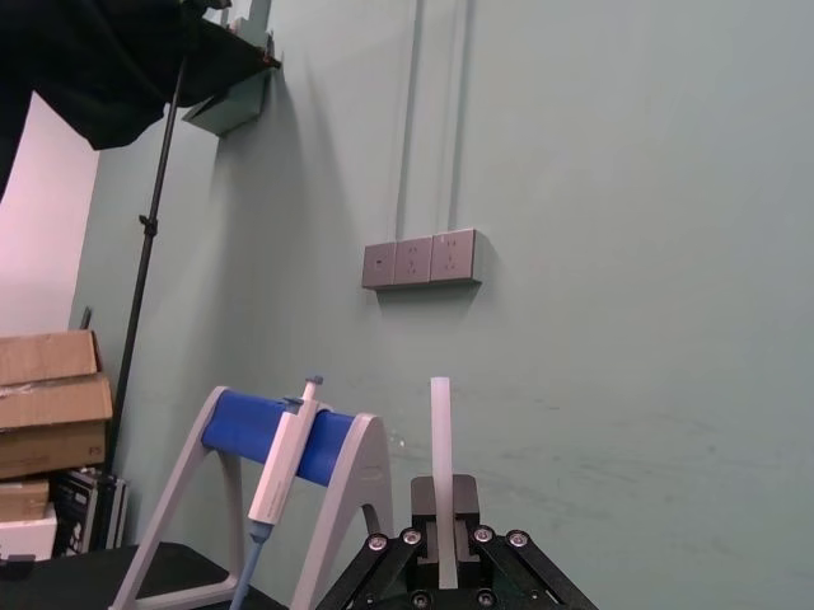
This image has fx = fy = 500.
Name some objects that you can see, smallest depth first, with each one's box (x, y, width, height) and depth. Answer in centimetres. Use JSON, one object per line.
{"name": "blue and white pipette stand", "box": [109, 379, 284, 231], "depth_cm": 45.8}
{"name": "wall power socket", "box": [362, 229, 124, 62], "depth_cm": 87.3}
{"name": "cardboard box", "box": [0, 479, 48, 43], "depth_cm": 148.4}
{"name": "cardboard box", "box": [0, 421, 106, 58], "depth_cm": 159.6}
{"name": "cardboard box", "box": [0, 374, 112, 56], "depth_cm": 163.1}
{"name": "cardboard box", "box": [0, 330, 99, 56], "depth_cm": 166.3}

